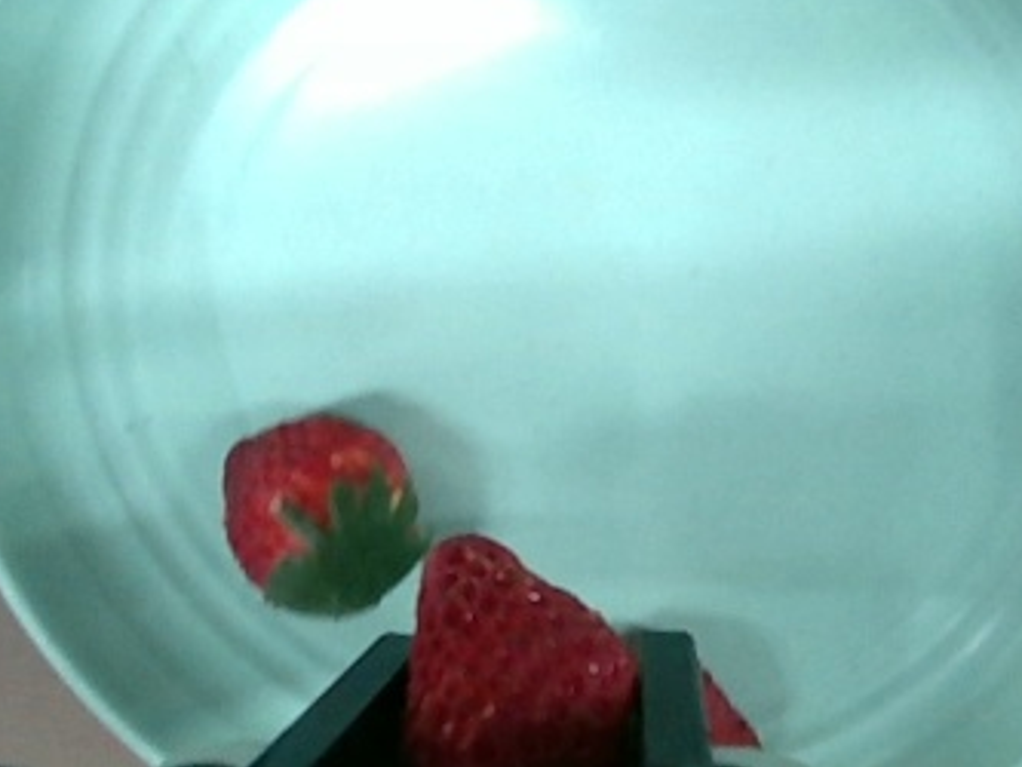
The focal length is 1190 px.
After a horizontal flip of this frame, like a selfie preview, where would the red strawberry located at (326, 532) appear: right or left?
Right
If the image were cropped to keep only x >= width / 2, would the red strawberry located at (326, 532) be cut out?
Yes
